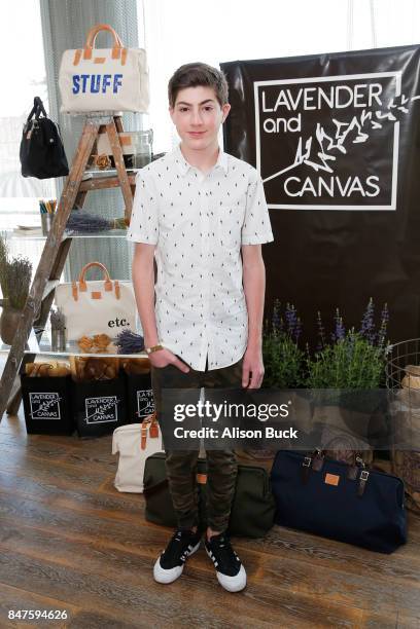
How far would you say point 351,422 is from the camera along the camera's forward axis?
268cm

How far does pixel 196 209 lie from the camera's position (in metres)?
1.79

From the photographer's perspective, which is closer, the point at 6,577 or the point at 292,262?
the point at 6,577

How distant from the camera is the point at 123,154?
2.83 m

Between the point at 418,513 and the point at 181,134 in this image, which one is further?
the point at 418,513

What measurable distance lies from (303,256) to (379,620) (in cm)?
155

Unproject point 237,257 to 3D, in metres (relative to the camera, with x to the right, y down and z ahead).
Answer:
(0.08, -0.17, 1.88)

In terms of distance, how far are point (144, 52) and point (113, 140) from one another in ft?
1.24

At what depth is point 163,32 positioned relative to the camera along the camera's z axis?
3.50m

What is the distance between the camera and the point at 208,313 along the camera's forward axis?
1.86m

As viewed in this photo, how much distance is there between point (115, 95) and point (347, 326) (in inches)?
55.7

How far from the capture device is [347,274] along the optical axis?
2.89 metres

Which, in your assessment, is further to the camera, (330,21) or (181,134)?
(330,21)

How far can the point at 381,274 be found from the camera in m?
2.83

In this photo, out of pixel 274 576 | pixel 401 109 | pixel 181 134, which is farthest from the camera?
pixel 401 109

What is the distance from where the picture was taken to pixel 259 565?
7.12 ft

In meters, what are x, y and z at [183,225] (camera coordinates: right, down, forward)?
(-0.07, -0.25, 1.80)

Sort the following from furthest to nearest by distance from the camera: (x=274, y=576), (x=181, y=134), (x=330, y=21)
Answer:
1. (x=330, y=21)
2. (x=274, y=576)
3. (x=181, y=134)

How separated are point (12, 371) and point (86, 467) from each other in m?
0.56

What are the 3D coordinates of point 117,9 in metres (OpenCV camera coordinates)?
(-0.51, -1.69, 3.59)

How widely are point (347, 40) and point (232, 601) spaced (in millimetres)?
2545

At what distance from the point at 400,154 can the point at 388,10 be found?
84 centimetres

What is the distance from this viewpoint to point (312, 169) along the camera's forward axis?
9.23ft
